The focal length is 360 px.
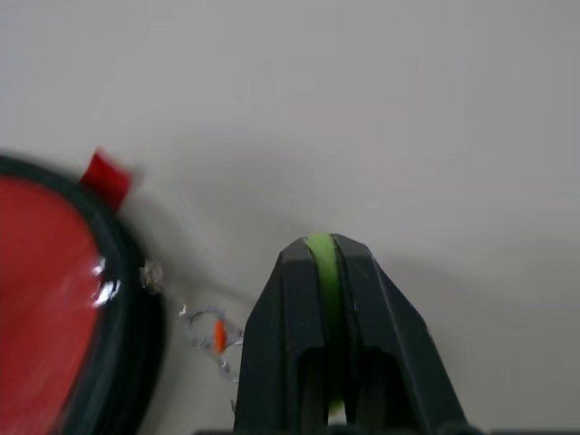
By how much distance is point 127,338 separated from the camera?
0.439 ft

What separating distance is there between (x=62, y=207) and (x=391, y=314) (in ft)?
0.514

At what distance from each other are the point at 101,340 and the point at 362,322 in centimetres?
11.1

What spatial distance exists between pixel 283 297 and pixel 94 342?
0.102 m

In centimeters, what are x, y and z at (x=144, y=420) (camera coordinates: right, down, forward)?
(-5.6, 7.9, 13.6)

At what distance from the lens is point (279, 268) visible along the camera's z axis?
77 millimetres

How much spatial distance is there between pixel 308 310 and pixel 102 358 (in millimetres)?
103

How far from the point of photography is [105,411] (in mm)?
124

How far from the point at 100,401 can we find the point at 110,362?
13 millimetres

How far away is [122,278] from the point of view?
0.460 ft

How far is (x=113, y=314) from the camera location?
0.135 meters

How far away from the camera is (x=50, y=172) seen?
0.172 metres

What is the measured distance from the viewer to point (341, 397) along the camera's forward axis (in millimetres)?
70

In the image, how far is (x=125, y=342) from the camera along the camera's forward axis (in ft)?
0.436

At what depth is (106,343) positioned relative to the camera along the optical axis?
131 millimetres

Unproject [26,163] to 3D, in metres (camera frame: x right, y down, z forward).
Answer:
(-0.133, -0.028, 0.177)

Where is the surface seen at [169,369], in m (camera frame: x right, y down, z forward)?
(-0.048, 0.061, 0.143)
